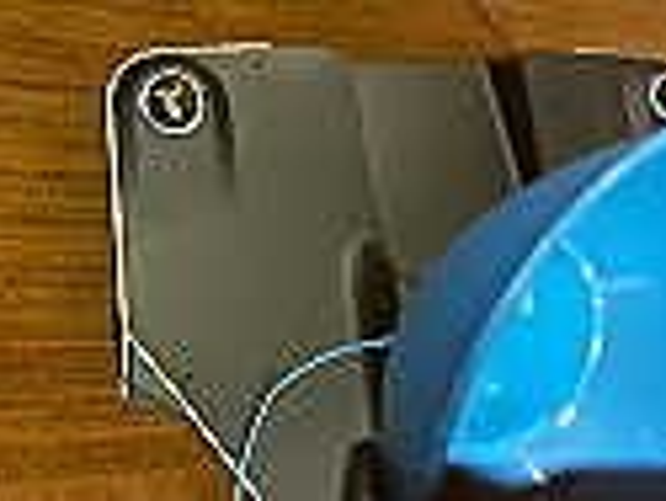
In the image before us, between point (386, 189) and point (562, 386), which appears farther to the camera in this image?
point (386, 189)

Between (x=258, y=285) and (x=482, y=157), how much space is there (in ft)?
0.983

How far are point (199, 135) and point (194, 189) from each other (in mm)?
49

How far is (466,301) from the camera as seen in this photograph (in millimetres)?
105

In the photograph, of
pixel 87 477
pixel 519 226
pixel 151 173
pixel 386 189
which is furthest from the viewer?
pixel 87 477

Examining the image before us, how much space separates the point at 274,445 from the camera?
39.2cm

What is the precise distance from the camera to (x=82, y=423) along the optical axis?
0.555 m

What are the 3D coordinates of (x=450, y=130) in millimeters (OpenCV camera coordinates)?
(129, -134, 549)

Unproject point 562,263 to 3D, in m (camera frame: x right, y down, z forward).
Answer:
(0.079, 0.005, 0.173)

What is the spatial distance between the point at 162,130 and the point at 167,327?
0.561 ft

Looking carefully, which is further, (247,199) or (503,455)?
(247,199)

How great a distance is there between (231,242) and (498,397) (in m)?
0.287

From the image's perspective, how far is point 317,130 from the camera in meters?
0.456

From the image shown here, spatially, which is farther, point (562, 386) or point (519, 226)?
point (562, 386)

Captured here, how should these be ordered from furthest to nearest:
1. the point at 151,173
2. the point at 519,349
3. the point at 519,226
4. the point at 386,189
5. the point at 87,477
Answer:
1. the point at 87,477
2. the point at 386,189
3. the point at 151,173
4. the point at 519,349
5. the point at 519,226

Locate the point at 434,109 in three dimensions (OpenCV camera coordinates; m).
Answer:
(0.112, -0.159, 0.551)

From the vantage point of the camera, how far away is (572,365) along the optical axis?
0.182 m

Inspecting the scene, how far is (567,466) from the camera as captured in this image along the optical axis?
0.164 meters

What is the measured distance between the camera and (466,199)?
0.530 meters

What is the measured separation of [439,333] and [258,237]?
326mm

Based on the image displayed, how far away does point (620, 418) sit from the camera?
0.174 m

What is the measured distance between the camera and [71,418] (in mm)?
566

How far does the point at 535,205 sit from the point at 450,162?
449 millimetres
